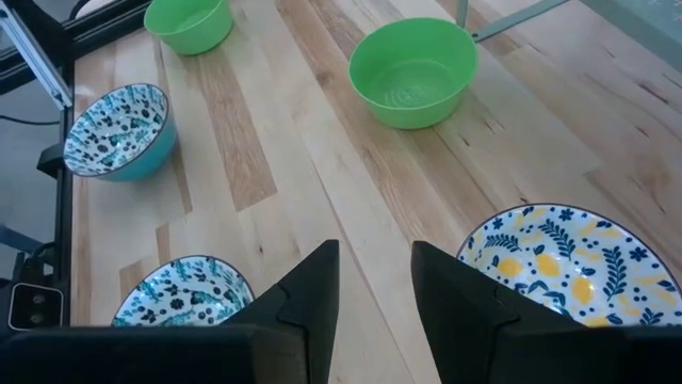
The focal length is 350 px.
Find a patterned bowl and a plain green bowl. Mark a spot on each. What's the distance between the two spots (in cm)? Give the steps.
Patterned bowl: pixel (122, 138), depth ≈ 40.3 cm
Plain green bowl: pixel (205, 20), depth ≈ 43.7 cm
Difference across the image ≈ 17.6 cm
Depth difference = 43.7 − 40.3 = 3.4 cm
Distance = √(difference across the image² + depth difference²) = √(17.6² + 3.4²) = 17.9 cm
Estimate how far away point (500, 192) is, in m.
0.291
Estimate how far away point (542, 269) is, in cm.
24.5
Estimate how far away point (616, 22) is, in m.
0.190
